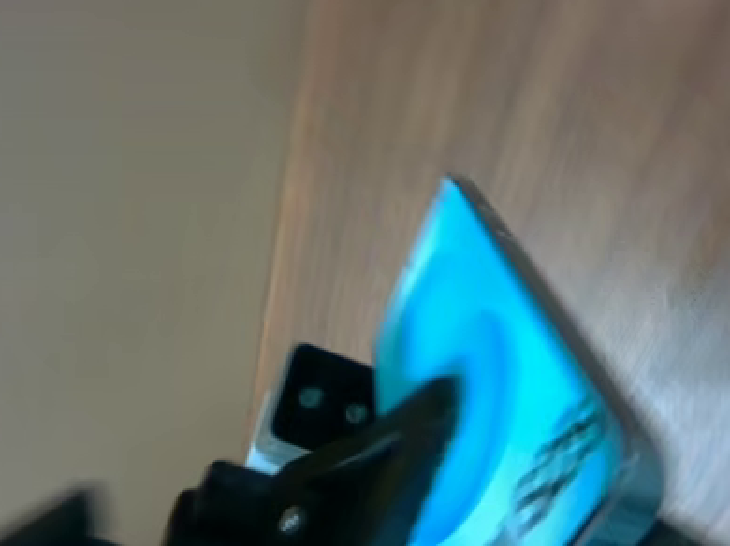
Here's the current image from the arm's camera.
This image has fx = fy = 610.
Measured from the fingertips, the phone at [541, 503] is 2.9 cm away.
